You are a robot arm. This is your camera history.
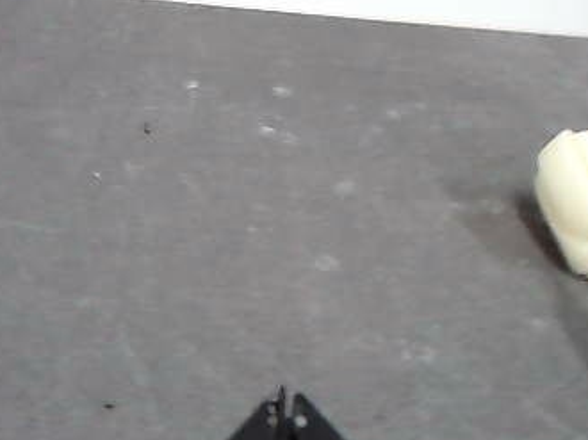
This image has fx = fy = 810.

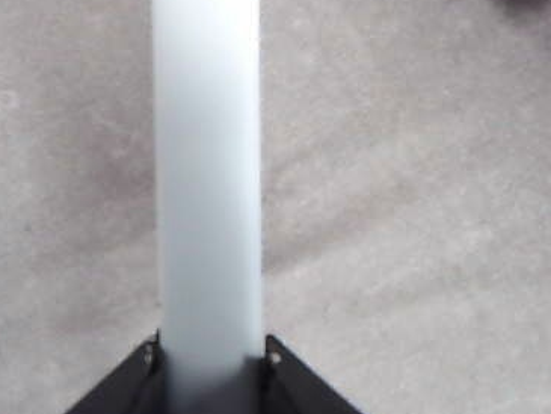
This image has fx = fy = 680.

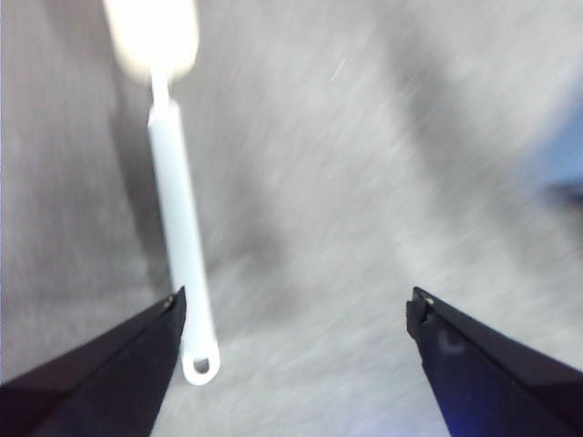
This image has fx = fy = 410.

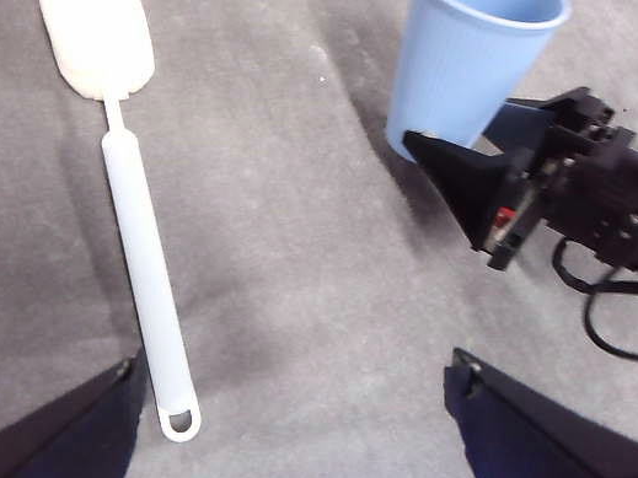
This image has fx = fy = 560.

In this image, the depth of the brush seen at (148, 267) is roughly 28.4 centimeters.
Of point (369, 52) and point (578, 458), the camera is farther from point (369, 52).
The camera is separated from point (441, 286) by 37.7 centimeters.
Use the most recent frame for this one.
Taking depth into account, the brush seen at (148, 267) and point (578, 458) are 23.8 centimeters apart.
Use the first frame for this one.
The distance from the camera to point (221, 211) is 43.1 centimeters.
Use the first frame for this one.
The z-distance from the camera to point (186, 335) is 33.6 centimeters.
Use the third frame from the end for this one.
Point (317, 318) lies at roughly 33.6 centimeters from the camera.
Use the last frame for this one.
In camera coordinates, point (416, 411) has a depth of 33.0 centimeters.
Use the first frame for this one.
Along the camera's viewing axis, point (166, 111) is 53.4 centimeters out.
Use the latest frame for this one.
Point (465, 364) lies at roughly 11.9 centimeters from the camera.
